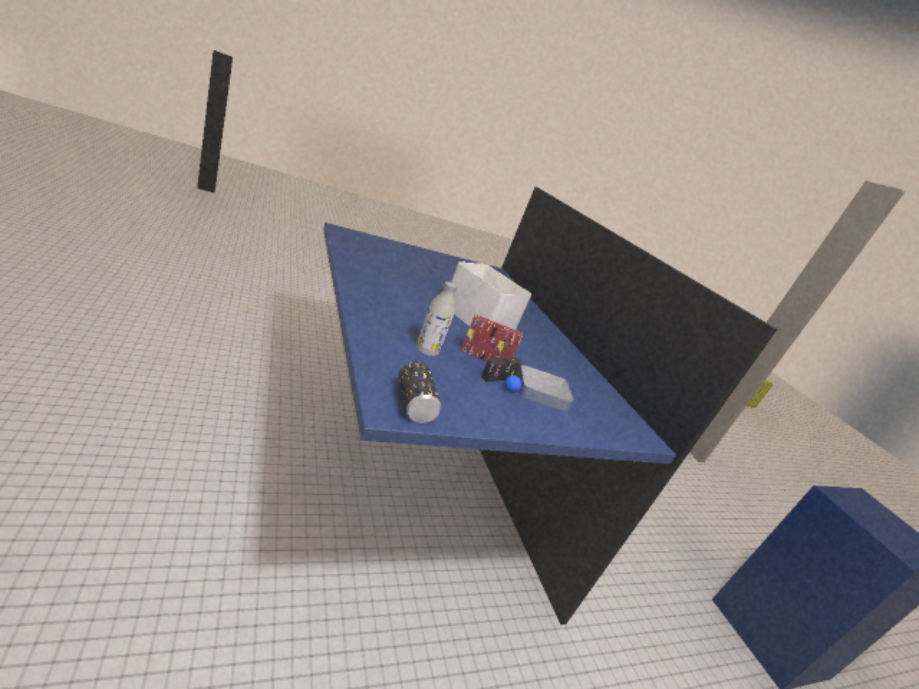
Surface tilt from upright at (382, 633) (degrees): 90°
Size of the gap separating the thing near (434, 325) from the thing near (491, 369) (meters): 0.117 m
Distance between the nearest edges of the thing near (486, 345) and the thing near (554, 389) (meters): 0.027 m
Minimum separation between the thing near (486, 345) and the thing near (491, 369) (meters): 0.020 m
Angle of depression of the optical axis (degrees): 24°
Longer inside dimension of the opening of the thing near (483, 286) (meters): 0.202 m
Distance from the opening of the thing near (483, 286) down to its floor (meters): 0.138 m
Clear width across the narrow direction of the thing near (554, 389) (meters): 0.107 m
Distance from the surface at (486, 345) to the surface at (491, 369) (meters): 0.111 m
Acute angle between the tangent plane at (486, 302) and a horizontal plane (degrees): 90°
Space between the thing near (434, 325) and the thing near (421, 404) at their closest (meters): 0.158 m
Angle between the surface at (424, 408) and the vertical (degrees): 0°
